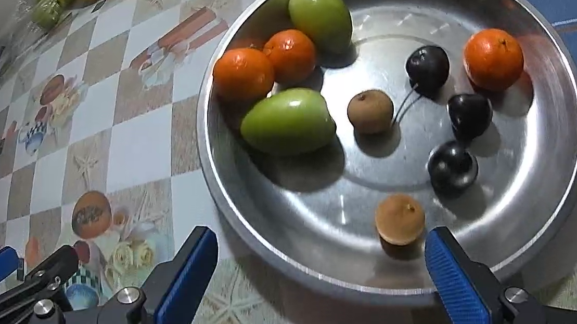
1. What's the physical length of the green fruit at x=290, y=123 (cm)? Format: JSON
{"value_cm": 5.0}
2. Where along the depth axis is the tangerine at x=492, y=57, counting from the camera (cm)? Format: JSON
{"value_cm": 16.2}
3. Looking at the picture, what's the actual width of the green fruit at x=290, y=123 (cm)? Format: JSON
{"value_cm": 3.5}
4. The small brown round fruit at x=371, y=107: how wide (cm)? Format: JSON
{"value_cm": 2.6}
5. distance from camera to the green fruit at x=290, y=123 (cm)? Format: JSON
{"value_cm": 16.6}
